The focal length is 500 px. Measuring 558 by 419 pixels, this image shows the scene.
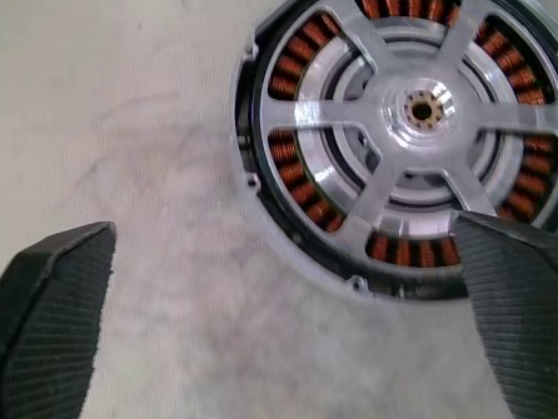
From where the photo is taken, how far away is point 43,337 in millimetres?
67

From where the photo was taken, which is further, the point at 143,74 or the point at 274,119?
the point at 143,74

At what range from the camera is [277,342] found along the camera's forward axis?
0.148 m

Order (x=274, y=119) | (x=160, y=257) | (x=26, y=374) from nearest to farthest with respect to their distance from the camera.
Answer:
1. (x=26, y=374)
2. (x=274, y=119)
3. (x=160, y=257)

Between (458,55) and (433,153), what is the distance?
0.028 metres

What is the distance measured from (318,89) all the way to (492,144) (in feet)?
0.153

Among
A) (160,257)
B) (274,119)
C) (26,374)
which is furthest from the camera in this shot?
(160,257)

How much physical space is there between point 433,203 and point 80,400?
93 mm

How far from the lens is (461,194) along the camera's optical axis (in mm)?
128

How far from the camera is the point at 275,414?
0.145 m

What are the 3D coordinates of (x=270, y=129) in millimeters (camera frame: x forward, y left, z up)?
(127, 2, 20)

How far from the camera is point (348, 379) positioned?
148mm

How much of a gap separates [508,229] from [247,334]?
8.4cm

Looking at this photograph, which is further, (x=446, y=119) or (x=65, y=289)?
(x=446, y=119)

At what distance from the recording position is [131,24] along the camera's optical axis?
0.159 m

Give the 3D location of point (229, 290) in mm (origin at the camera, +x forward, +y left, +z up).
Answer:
(149, 15, -24)

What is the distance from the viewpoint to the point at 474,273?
0.097 metres

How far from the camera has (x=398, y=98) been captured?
0.131m

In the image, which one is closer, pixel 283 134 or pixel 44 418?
pixel 44 418

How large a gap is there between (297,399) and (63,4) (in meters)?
0.146

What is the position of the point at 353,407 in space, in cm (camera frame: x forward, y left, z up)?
(14.7, -2.1, -5.7)

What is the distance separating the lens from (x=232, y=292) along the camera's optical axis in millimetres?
149

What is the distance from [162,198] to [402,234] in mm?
72
